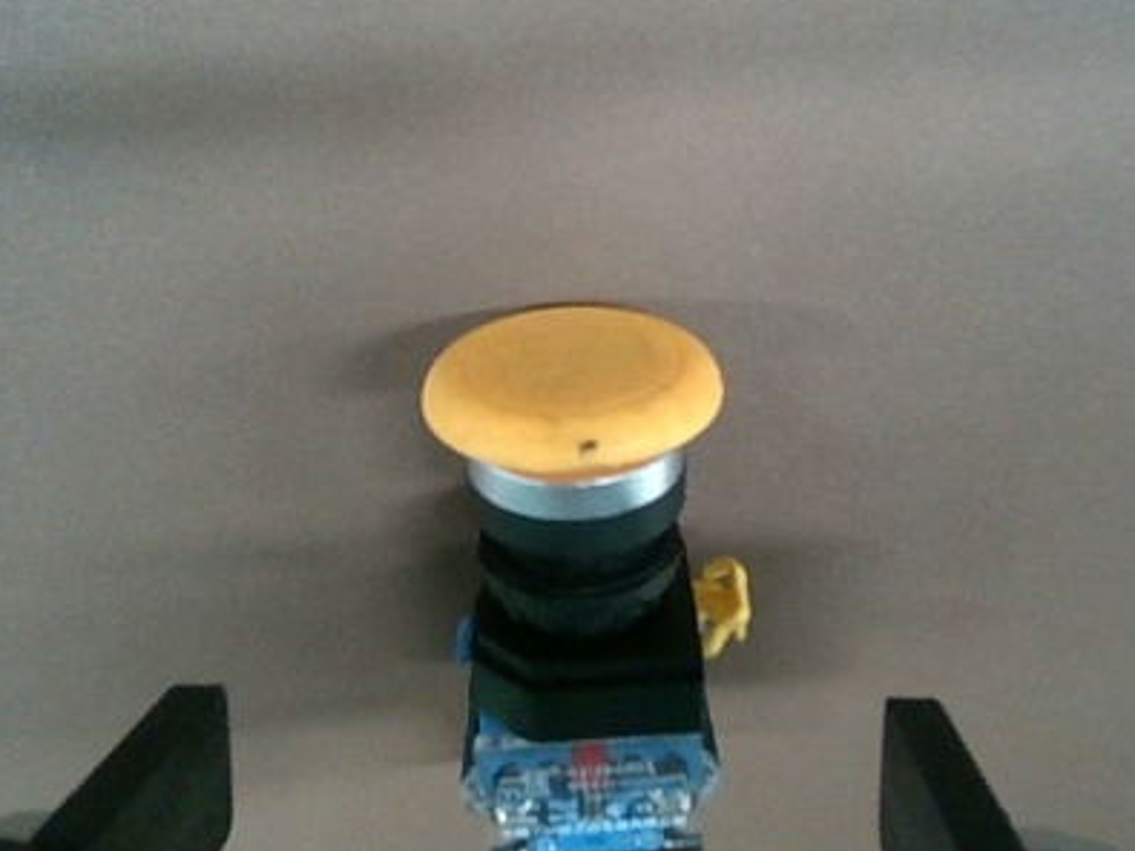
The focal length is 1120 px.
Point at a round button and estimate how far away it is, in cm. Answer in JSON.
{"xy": [556, 395], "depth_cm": 13.4}
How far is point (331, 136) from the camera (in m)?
0.148
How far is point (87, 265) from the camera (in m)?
0.153
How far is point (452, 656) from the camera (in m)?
0.181
